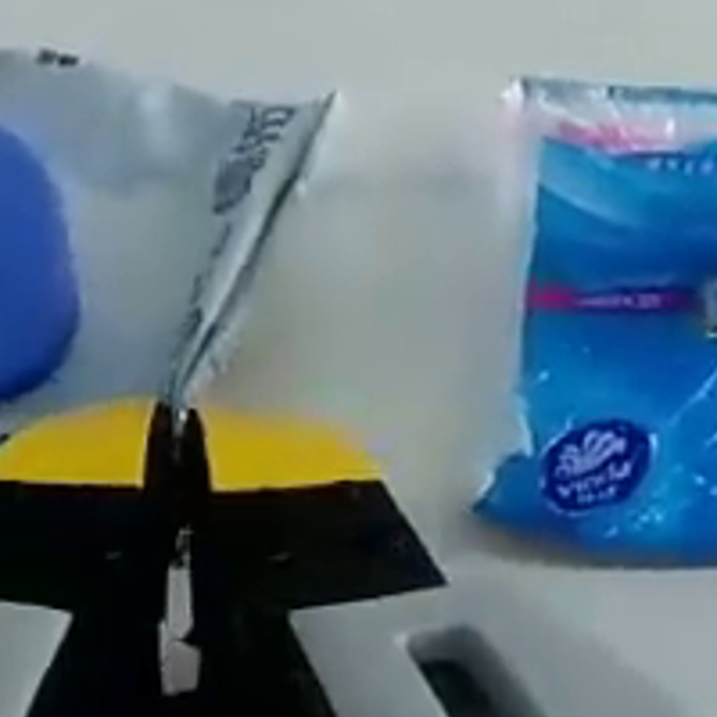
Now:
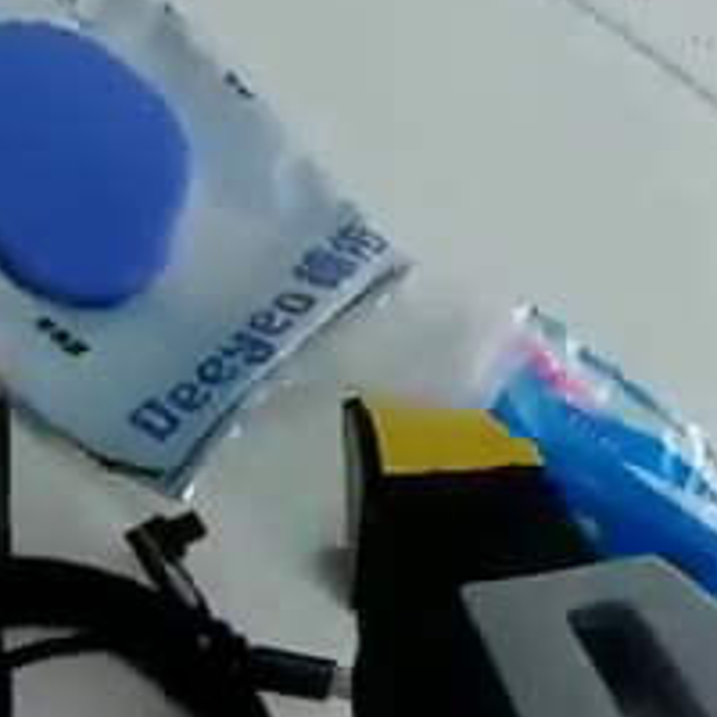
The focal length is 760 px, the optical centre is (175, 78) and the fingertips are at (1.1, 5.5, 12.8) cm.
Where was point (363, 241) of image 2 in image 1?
[268, 123]
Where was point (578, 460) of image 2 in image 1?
[690, 210]
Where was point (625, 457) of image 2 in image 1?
out of view
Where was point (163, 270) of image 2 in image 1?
[78, 301]
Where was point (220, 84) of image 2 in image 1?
[38, 68]
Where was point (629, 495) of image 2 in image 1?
out of view
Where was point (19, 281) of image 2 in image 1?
out of view
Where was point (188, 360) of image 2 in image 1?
[154, 377]
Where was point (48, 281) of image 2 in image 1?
out of view
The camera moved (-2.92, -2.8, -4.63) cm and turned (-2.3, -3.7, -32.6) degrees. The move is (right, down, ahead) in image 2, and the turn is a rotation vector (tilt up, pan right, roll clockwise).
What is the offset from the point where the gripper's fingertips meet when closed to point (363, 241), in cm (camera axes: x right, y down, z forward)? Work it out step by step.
Same point in image 1: (268, 123)
Lens distortion: too large to triangulate
Depth by eye: about 21.0 cm
Right of the camera: about 5.4 cm
Down from the camera: about 4.7 cm
Offset = (right, down, depth) - fingertips = (5.4, 4.7, 21.0) - (1.1, 5.5, 12.8) = (4.3, -0.8, 8.2) cm
Between the fingers? no
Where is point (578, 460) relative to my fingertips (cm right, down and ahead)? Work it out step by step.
Same point in image 1: (690, 210)
Lens distortion: too large to triangulate
Depth by eye: about 14.1 cm
Right of the camera: about 9.3 cm
Down from the camera: about 8.8 cm
Offset = (right, down, depth) - fingertips = (9.3, 8.8, 14.1) - (1.1, 5.5, 12.8) = (8.2, 3.3, 1.3) cm
Between the fingers? no
